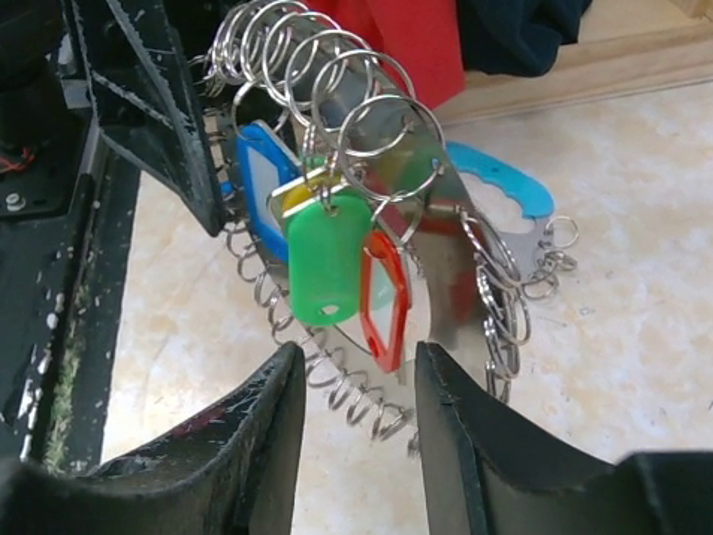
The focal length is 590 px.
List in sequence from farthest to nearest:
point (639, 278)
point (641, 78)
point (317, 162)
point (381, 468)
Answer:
point (641, 78) → point (639, 278) → point (381, 468) → point (317, 162)

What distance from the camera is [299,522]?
31.0cm

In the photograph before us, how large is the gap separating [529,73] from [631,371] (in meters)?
0.230

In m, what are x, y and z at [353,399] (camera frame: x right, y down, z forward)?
(-0.002, 0.080, 0.353)

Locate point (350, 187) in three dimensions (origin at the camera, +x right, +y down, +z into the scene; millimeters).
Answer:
(-1, -18, 134)

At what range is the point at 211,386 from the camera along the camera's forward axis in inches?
14.30

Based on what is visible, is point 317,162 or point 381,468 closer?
point 317,162

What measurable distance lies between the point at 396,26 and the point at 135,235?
24.3 cm

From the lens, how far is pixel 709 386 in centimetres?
34.6

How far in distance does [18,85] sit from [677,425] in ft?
1.692

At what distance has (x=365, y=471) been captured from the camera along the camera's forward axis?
0.325m

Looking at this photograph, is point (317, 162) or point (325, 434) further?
point (325, 434)

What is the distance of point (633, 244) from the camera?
41.8 centimetres

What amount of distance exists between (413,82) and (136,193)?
0.788ft

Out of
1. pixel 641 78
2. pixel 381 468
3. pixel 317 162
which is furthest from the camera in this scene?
pixel 641 78

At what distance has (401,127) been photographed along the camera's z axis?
0.420 ft

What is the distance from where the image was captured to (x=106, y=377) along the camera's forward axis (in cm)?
38.7

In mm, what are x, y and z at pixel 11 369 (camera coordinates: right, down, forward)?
(-219, 65, 375)

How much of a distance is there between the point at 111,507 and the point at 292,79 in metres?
0.109

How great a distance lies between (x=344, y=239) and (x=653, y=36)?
47.8 centimetres

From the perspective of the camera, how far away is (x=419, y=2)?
1.243 ft

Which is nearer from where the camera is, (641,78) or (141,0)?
(141,0)

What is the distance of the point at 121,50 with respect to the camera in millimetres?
202
